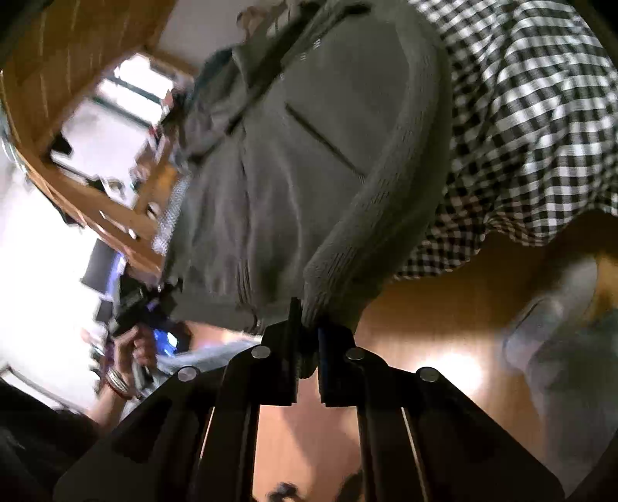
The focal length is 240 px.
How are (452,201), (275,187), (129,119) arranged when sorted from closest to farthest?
(452,201)
(275,187)
(129,119)

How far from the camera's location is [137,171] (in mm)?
1653

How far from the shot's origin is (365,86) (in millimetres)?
132

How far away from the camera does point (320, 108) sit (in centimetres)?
16.4

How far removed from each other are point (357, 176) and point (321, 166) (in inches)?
1.47

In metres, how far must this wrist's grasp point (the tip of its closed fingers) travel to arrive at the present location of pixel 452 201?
0.111

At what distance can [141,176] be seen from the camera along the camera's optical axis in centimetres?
173.9

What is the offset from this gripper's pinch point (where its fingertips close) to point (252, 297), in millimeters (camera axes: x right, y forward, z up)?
(-68, 129, -17)

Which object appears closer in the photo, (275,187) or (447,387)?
(447,387)

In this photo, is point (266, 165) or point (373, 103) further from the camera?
point (266, 165)

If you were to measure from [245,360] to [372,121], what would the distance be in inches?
6.02

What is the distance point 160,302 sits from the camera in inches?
14.79

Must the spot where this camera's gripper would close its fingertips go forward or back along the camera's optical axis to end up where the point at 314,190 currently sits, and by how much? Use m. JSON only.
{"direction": "forward", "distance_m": 0.069}

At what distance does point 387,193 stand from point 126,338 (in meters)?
0.450

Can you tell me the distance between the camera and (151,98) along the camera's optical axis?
155.4 cm

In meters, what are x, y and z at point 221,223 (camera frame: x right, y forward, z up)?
(-0.123, 0.309, 0.035)

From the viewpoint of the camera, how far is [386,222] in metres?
0.097

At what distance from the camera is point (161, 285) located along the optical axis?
37.2 cm

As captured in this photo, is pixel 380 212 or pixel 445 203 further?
pixel 445 203

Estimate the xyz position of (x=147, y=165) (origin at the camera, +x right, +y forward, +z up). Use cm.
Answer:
(-145.1, 163.9, 73.9)

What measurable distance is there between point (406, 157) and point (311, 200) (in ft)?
0.400

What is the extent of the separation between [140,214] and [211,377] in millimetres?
1208

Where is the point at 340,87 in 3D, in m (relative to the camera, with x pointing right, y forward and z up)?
(0.021, 0.146, 0.121)

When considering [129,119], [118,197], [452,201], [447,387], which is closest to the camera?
[447,387]

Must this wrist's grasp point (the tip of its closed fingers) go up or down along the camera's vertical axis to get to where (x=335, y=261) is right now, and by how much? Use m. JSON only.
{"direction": "up", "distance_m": 0.031}

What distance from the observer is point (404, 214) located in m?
0.100

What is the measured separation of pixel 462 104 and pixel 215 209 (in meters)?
0.316
